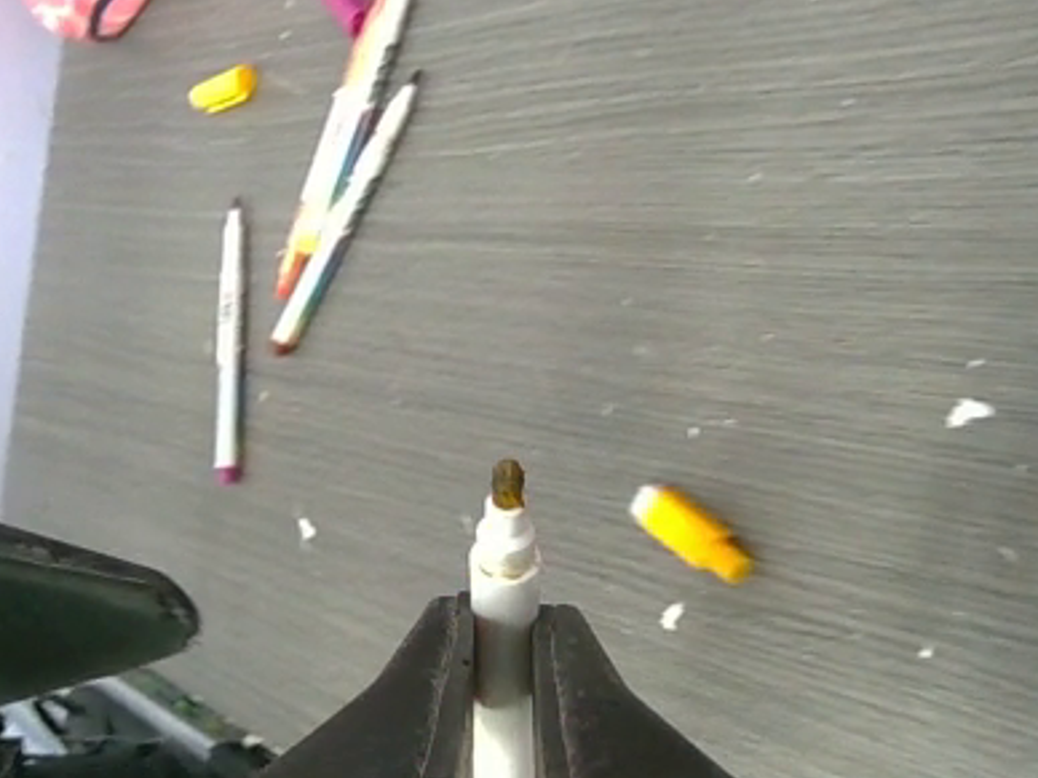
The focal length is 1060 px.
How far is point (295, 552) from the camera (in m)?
0.457
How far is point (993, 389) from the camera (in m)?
0.264
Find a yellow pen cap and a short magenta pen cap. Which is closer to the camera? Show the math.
Yellow pen cap: pixel (670, 514), depth ≈ 31.5 cm
Short magenta pen cap: pixel (349, 4), depth ≈ 43.5 cm
Compare the depths: 31.5 < 43.5
Closer to the camera: yellow pen cap
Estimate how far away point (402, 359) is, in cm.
41.5
